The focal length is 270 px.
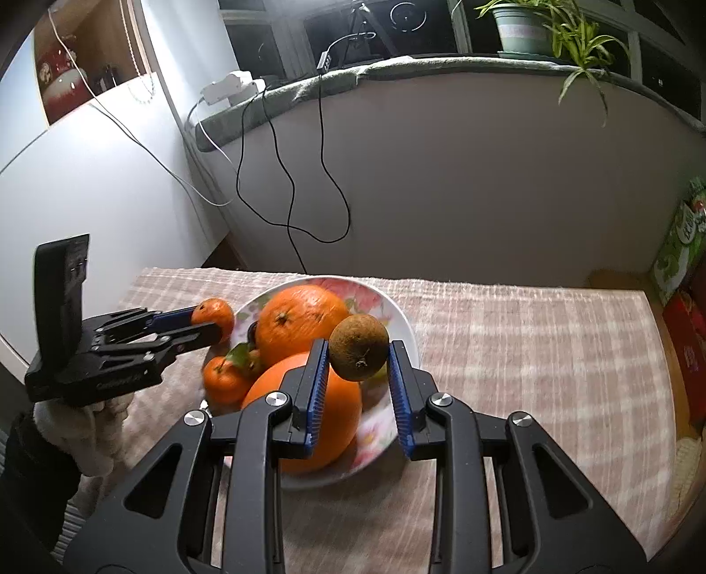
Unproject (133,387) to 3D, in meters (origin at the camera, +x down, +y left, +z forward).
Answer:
(0.068, 0.138, 0.117)

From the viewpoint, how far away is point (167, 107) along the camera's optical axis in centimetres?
44.7

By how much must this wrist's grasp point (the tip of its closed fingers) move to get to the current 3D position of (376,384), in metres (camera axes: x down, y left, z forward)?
(0.039, -0.014, 0.054)

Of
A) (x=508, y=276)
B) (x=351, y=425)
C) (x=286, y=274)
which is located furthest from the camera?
(x=508, y=276)

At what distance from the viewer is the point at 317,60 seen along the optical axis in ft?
3.13

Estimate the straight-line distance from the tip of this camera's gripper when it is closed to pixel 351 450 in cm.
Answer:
6.9

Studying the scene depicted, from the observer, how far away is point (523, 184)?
40.9 centimetres

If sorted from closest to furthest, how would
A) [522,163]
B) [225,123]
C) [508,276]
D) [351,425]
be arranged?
[351,425]
[522,163]
[225,123]
[508,276]

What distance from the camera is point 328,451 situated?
4.72 inches

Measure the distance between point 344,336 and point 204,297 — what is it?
0.951 ft

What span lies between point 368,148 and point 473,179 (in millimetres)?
199

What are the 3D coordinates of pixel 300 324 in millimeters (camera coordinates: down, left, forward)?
(30, 36, 177)

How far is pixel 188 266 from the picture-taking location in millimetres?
596

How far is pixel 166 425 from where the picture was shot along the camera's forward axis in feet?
0.66

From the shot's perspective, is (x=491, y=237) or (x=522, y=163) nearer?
(x=522, y=163)

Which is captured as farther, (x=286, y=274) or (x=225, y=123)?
(x=225, y=123)

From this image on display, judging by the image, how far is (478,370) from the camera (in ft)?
0.61

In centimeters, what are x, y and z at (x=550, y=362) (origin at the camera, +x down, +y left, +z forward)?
(6.7, -15.7, 16.8)

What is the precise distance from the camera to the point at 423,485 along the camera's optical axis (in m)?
0.14

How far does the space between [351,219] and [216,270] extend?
12.66 inches

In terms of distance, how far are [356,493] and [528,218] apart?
1.756 ft

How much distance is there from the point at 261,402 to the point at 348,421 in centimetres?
6.7

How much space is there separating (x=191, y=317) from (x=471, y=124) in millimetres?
470

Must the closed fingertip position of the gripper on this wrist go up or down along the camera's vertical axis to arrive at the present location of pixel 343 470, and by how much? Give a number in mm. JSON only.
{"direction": "down", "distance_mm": 74}

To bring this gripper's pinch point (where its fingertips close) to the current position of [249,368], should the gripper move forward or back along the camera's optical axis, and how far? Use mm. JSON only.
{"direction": "forward", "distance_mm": 60}

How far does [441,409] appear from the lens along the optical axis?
7.2 centimetres

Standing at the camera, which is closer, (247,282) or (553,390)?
(553,390)
